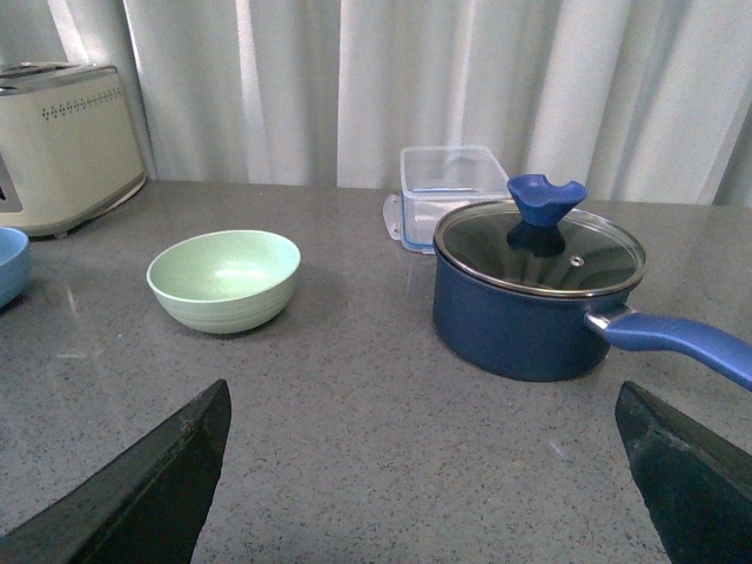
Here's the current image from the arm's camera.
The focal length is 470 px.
Query: How far left/right must the TCP travel to sit in line with the green bowl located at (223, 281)? Reply in plain English.
Result: The side-to-side move that centers the gripper on the green bowl is 0.167 m left.
Query: Approach-axis distance from fingertips to the green bowl, please. Reply in plain English.
Result: Looking down the gripper's axis, the fingertips are behind the green bowl by 0.345 m.
